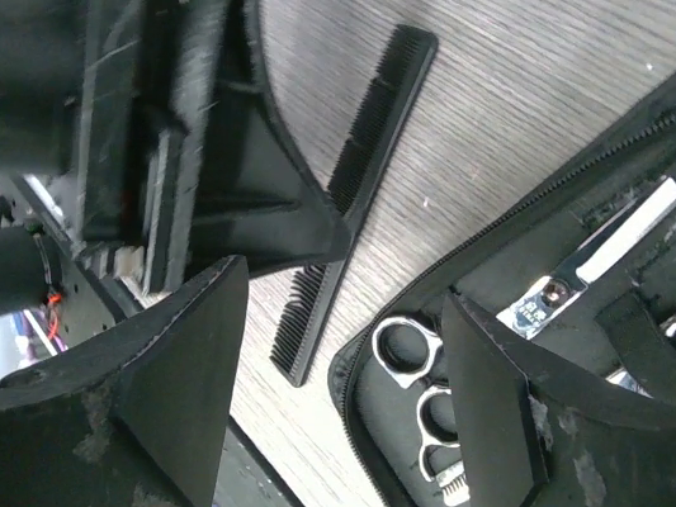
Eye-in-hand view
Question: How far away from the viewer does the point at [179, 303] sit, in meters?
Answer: 0.117 m

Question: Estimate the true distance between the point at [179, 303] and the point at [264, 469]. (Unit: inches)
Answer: 8.5 in

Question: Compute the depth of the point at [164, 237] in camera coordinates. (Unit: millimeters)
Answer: 154 mm

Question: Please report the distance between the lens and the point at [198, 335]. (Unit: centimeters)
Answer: 11.2 cm

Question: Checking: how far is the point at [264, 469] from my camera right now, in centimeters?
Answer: 30.3 cm

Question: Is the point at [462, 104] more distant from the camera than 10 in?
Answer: no

